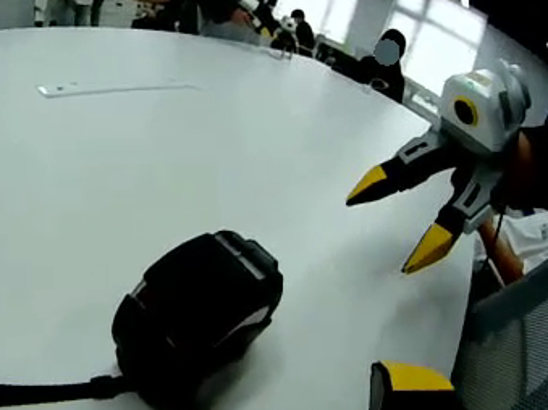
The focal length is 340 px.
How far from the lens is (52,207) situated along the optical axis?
9.43 inches

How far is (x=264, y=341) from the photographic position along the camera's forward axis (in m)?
0.227

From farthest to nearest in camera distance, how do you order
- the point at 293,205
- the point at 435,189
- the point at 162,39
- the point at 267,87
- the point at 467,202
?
the point at 162,39 > the point at 267,87 > the point at 435,189 > the point at 293,205 > the point at 467,202

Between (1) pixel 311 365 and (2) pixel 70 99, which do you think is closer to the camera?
(1) pixel 311 365

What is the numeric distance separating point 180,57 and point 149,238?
74.9cm

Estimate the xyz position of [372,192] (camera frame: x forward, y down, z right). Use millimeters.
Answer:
(312, -11, 93)

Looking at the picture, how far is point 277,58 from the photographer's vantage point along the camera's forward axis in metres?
1.464

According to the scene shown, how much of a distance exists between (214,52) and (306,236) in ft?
3.114

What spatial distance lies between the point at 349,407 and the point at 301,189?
11.02 inches

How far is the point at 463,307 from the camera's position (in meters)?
0.366

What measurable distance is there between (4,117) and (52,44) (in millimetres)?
491

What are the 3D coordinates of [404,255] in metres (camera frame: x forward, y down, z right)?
(0.405, 0.061, 0.167)

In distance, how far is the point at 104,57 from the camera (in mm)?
658

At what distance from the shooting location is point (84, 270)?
0.680 feet

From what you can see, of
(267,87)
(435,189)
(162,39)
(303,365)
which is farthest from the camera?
(162,39)

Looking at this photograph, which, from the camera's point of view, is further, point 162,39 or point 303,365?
point 162,39

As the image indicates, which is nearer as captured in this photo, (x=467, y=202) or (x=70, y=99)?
(x=467, y=202)

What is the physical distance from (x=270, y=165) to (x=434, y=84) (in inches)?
202.74

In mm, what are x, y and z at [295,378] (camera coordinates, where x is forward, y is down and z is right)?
(212, 116, 20)

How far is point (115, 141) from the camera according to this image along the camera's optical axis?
36.4 centimetres

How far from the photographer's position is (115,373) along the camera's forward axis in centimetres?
15.8

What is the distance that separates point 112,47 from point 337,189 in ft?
2.274

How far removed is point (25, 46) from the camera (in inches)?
23.52
